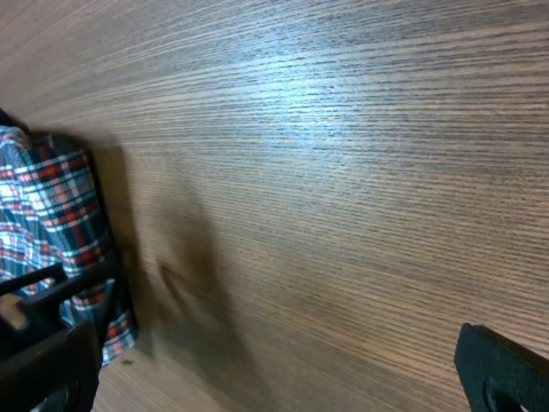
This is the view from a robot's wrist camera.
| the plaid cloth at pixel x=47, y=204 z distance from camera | 28.4 centimetres. |
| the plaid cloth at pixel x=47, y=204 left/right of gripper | Left. |
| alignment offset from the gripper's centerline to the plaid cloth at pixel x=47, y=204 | Left by 18.6 centimetres, down by 4.6 centimetres. |
